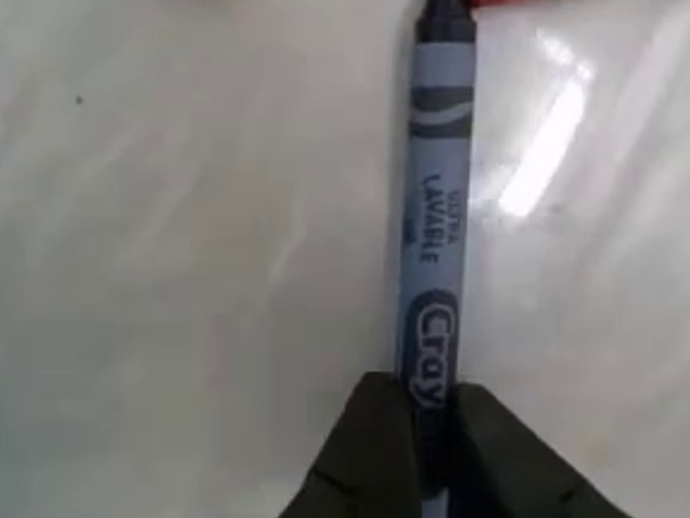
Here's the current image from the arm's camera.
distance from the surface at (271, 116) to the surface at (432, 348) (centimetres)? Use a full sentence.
The 3D distance between the surface at (271, 116) and the surface at (432, 348) comes to 3.8 cm.

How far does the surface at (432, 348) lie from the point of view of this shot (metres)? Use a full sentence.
In camera coordinates, the surface at (432, 348) has a depth of 0.103 m.

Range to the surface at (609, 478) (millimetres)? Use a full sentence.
The camera sees the surface at (609, 478) at a depth of 119 mm.

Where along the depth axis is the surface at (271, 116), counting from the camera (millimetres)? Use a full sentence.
The camera sees the surface at (271, 116) at a depth of 106 mm.

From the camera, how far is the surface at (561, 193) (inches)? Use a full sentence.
In this image, the depth of the surface at (561, 193) is roughly 4.4 in.

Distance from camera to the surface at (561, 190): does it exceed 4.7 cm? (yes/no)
yes

